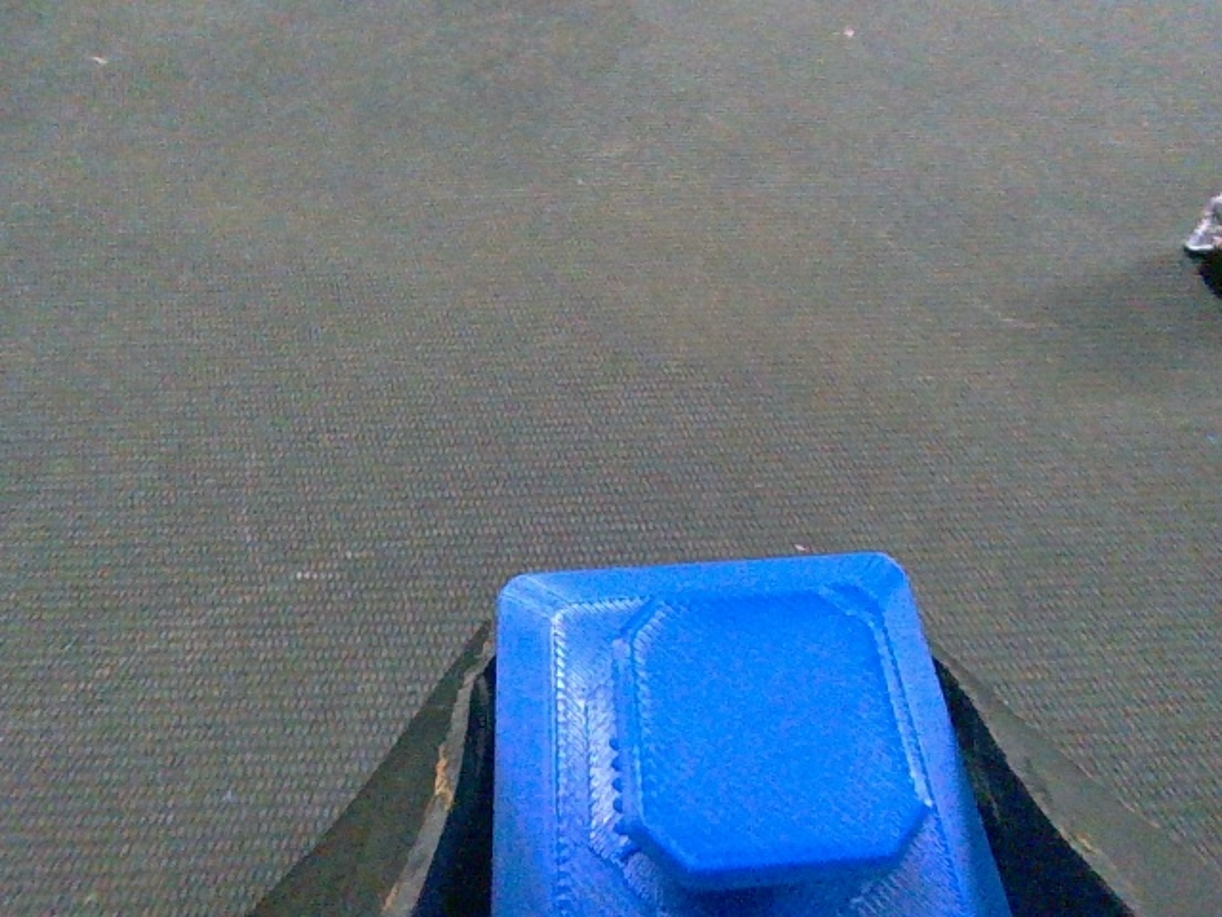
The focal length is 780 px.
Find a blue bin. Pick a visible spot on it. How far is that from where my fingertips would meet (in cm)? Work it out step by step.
Where the fingertips would meet: at (694, 649), depth ≈ 10.0 cm
Blue bin: at (728, 740), depth ≈ 6.9 cm
Ahead = object depth − fingertip depth = 6.9 − 10.0 = -3.1 cm
Right of the fingertips ≈ 0.0 cm
Down from the fingertips ≈ 0.1 cm
Straight-line distance = √(ahead² + right² + down²) = √((-3.1)² + 0.0² + 0.1²) = 3.1 cm
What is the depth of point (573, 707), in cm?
7.3
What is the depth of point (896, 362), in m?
0.204
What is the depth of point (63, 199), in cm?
24.7
